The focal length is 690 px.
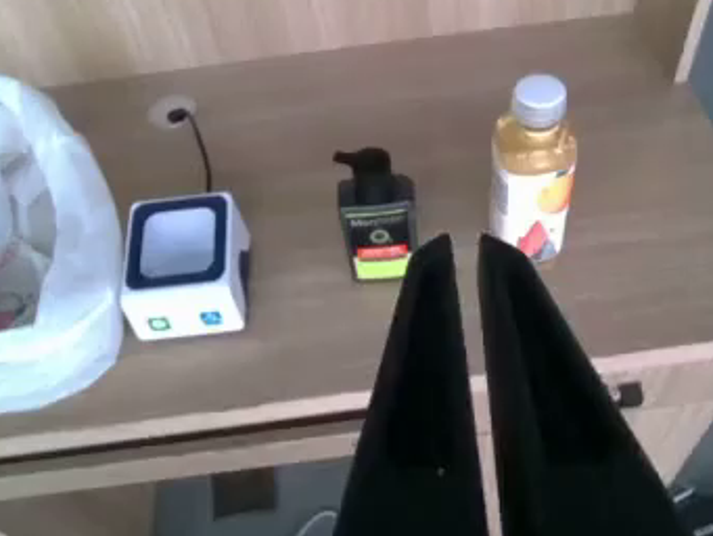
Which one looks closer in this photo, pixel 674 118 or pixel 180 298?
pixel 180 298

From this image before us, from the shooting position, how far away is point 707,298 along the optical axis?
578mm

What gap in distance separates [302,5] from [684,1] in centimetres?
41.3

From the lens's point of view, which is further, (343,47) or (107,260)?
(343,47)

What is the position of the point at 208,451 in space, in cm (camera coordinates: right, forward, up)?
(-13.7, 64.0, -17.0)

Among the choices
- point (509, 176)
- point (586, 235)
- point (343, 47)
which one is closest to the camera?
point (509, 176)

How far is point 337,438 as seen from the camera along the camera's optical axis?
63.7cm

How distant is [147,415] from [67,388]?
7.1cm

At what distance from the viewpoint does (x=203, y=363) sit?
595 millimetres

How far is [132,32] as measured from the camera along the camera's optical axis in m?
0.803

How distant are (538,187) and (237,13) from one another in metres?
0.449

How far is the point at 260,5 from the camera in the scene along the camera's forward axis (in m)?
0.785

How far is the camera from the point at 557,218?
1.804 feet

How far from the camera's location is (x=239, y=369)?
588mm

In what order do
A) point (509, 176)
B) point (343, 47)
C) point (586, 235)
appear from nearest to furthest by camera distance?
point (509, 176) < point (586, 235) < point (343, 47)

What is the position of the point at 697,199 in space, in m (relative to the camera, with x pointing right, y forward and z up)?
(0.333, 0.646, 0.067)

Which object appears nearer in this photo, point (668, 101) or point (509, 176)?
point (509, 176)

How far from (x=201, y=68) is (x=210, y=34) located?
0.049m

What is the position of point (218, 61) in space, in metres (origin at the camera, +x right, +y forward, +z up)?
(-0.164, 0.839, 0.248)

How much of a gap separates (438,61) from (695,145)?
305mm

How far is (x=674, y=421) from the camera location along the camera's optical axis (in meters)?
0.688

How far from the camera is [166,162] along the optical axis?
29.79 inches

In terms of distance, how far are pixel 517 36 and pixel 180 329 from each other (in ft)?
1.746
